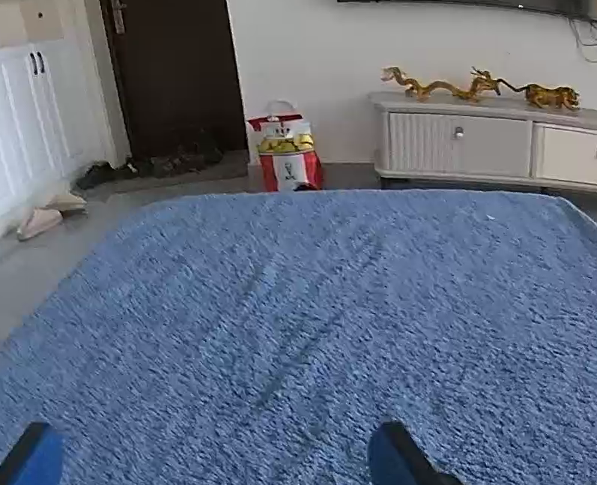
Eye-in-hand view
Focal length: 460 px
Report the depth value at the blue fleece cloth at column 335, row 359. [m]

Depth: 0.31 m.

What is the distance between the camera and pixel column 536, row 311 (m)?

It's about 0.34 m away.

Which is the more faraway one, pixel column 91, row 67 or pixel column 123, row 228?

pixel column 91, row 67

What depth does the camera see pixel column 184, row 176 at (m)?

Approximately 2.45 m.

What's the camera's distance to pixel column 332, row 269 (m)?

About 0.42 m.

